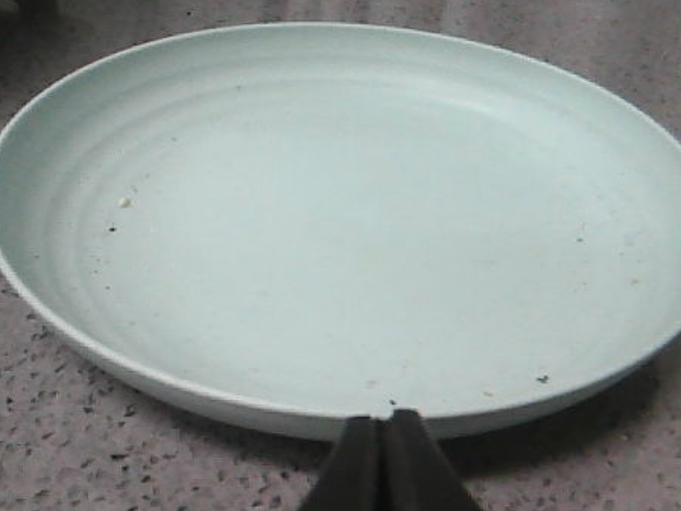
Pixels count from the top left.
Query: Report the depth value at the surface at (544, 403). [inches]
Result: The surface at (544, 403) lies at roughly 5.8 in from the camera.
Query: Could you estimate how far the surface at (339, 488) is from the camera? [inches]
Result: Seen from the camera, the surface at (339, 488) lies at a depth of 3.5 in.
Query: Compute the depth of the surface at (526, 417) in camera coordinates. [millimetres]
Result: The estimated depth of the surface at (526, 417) from the camera is 151 mm.
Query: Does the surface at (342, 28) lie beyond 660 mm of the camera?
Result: No
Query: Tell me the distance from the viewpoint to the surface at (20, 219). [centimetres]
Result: From the viewpoint of this photo, the surface at (20, 219) is 20.6 cm away.
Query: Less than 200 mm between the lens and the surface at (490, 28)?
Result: No
